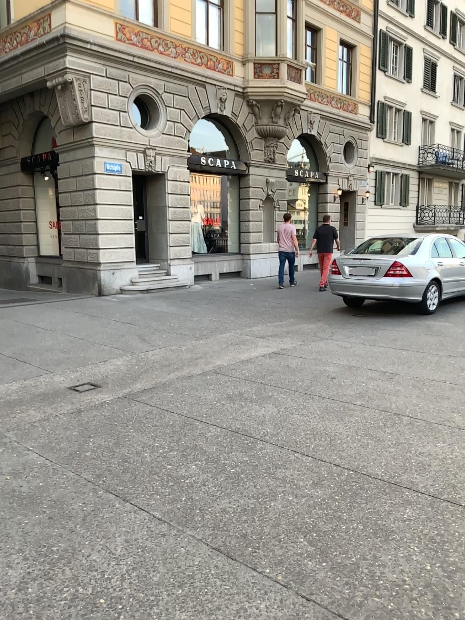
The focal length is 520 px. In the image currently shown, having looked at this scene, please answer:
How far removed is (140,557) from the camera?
236 cm

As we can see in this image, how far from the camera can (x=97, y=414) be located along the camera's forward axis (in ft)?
13.9

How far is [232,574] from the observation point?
2.23 meters

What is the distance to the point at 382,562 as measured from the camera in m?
2.29

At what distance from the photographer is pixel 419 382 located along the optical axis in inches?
190

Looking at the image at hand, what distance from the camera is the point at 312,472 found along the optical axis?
3150 millimetres

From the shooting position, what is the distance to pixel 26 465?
132 inches

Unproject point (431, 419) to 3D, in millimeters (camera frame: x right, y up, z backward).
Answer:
(1508, -846, -3945)

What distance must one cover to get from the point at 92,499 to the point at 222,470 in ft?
2.60

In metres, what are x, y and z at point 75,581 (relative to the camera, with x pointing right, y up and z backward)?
(-0.68, -1.17, -2.22)

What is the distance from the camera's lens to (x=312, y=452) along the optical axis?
11.2 feet

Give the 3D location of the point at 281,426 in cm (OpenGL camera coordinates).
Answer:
(36, -89, -392)

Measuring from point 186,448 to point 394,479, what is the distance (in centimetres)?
137

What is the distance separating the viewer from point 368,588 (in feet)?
6.97

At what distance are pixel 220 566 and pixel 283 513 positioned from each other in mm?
527
